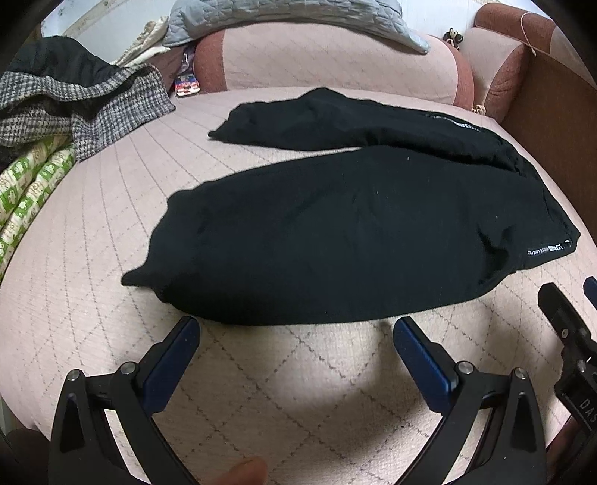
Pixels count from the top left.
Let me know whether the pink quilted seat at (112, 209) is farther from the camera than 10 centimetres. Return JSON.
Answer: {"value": true}
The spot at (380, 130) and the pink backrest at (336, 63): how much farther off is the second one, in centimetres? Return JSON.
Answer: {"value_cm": 19}
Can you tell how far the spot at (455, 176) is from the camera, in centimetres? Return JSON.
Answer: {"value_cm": 20}
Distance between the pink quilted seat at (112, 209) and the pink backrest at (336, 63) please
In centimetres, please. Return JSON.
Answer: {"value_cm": 54}
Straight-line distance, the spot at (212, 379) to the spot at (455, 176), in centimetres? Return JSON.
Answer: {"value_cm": 28}
